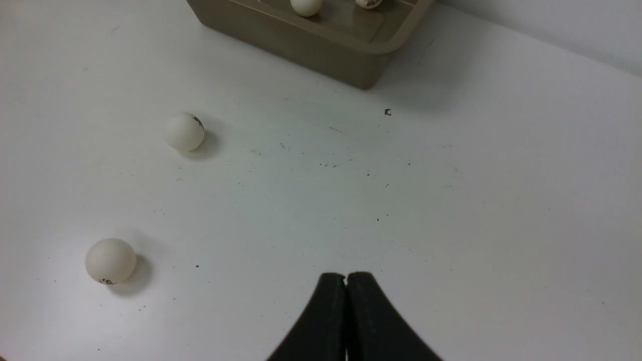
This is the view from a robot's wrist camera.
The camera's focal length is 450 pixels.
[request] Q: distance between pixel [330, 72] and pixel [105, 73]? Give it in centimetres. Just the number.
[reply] 26.9
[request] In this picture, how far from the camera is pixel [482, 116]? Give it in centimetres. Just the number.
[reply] 52.5
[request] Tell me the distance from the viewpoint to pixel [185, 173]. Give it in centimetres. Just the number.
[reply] 47.9
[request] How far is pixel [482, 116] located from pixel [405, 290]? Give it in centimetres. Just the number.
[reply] 23.1
